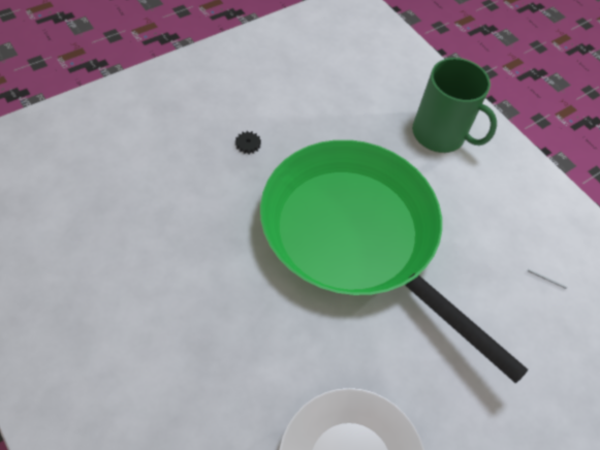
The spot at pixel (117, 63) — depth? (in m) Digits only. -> 1.774
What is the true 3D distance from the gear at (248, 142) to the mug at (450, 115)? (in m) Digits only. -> 0.290
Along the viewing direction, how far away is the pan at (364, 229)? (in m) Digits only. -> 0.828
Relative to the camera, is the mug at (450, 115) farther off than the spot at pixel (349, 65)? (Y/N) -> N
